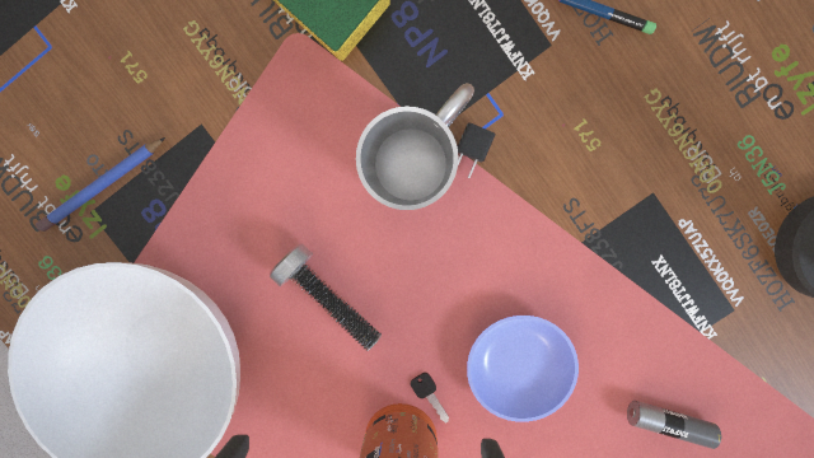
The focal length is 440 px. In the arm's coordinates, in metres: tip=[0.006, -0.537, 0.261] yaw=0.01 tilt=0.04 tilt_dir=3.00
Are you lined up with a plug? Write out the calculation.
Plug: at (475, 144)
Going straight down, the gripper lands at: (404, 267)
Gap right in the picture ≈ 0.055 m
Gap up in the picture ≈ 0.104 m
Picture right, in the arm's axes = (cos(yaw), sin(yaw)) = (cos(0.01), sin(0.01)) = (1.000, 0.010)
Picture up, in the arm's axes = (-sin(yaw), cos(yaw)) = (-0.010, 1.000)
Move = gap right × picture right + gap up × picture up = 0.055 × (1.000, 0.010) + 0.104 × (-0.010, 1.000) = (0.054, 0.105) m
New position = tip + move = (0.006, -0.537) + (0.054, 0.105) = (0.060, -0.432) m
Length of the move = √(0.054² + 0.105²) = 0.118 m
Lined up (within 0.02 m)? 0.118 ≥ 0.02, so no
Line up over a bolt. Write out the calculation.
Bolt: at (323, 295)
Going straight down, the gripper lands at: (404, 267)
Gap right in the picture ≈ -0.064 m
Gap up in the picture ≈ -0.019 m
Picture right, in the arm's axes = (cos(yaw), sin(yaw)) = (cos(0.01), sin(0.01)) = (1.000, 0.010)
Picture up, in the arm's axes = (-sin(yaw), cos(yaw)) = (-0.010, 1.000)
Move = gap right × picture right + gap up × picture up = -0.064 × (1.000, 0.010) + (-0.019) × (-0.010, 1.000) = (-0.064, -0.020) m
New position = tip + move = (0.006, -0.537) + (-0.064, -0.020) = (-0.058, -0.557) m
Length of the move = √((-0.064)² + (-0.020)²) = 0.067 m
Lined up before moving (within 0.02 m)? 0.067 ≥ 0.02, so no
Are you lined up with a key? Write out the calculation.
Key: at (427, 392)
Going straight down, the gripper lands at: (404, 267)
Gap right in the picture ≈ 0.023 m
Gap up in the picture ≈ -0.110 m
Picture right, in the arm's axes = (cos(yaw), sin(yaw)) = (cos(0.01), sin(0.01)) = (1.000, 0.010)
Picture up, in the arm's axes = (-sin(yaw), cos(yaw)) = (-0.010, 1.000)
Move = gap right × picture right + gap up × picture up = 0.023 × (1.000, 0.010) + (-0.110) × (-0.010, 1.000) = (0.024, -0.110) m
New position = tip + move = (0.006, -0.537) + (0.024, -0.110) = (0.030, -0.647) m
Length of the move = √(0.024² + (-0.110)²) = 0.113 m
Lined up (within 0.02 m)? 0.113 ≥ 0.02, so no
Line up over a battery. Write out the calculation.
Battery: at (673, 424)
Going straight down, the gripper lands at: (404, 267)
Gap right in the picture ≈ 0.226 m
Gap up in the picture ≈ -0.121 m
Picture right, in the arm's axes = (cos(yaw), sin(yaw)) = (cos(0.01), sin(0.01)) = (1.000, 0.010)
Picture up, in the arm's axes = (-sin(yaw), cos(yaw)) = (-0.010, 1.000)
Move = gap right × picture right + gap up × picture up = 0.226 × (1.000, 0.010) + (-0.121) × (-0.010, 1.000) = (0.227, -0.119) m
New position = tip + move = (0.006, -0.537) + (0.227, -0.119) = (0.233, -0.656) m
Length of the move = √(0.227² + (-0.119)²) = 0.256 m
Lined up before moving (within 0.02 m)? 0.256 ≥ 0.02, so no
